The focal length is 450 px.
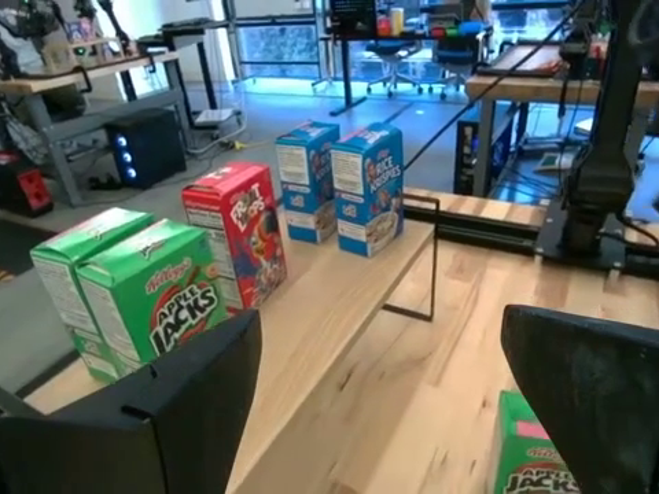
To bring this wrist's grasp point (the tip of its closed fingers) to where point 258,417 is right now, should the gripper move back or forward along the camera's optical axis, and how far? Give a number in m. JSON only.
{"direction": "forward", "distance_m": 0.201}

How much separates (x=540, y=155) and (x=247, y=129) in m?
2.43

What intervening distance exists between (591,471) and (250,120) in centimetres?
445.3

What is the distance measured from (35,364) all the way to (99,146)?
222.9 centimetres

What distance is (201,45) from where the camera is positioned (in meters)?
3.80

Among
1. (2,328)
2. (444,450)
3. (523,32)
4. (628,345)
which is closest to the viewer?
(628,345)

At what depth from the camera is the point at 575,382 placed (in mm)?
76

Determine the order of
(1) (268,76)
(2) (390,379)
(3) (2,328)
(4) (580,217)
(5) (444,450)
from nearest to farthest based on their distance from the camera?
(5) (444,450), (2) (390,379), (4) (580,217), (3) (2,328), (1) (268,76)

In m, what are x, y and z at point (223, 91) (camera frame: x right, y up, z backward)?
(-1.181, 1.733, -4.975)

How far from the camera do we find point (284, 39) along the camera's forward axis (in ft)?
16.26

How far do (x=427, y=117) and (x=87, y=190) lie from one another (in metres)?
2.95

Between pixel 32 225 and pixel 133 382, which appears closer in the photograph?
pixel 133 382

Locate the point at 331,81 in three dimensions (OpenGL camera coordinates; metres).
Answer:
(0.027, 1.879, -5.062)

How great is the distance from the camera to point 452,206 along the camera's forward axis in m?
0.90

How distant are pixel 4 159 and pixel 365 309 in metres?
3.11

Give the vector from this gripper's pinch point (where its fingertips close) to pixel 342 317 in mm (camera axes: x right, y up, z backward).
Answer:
(-1, -43, -290)

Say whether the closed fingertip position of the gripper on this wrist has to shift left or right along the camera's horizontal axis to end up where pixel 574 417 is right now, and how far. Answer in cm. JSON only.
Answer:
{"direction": "right", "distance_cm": 3.1}

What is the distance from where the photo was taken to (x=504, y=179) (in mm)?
2713

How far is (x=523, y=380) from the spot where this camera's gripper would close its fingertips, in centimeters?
3.4

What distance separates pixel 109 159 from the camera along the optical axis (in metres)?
3.56

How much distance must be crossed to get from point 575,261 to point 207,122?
3.68 m

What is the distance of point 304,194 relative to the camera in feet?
1.58

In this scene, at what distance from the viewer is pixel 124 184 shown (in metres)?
3.28

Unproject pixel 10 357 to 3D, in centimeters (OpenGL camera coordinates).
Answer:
(-128.5, -44.6, -179.5)

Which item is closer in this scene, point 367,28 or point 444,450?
point 444,450

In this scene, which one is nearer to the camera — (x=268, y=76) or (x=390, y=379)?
(x=390, y=379)

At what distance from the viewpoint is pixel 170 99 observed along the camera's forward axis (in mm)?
3535
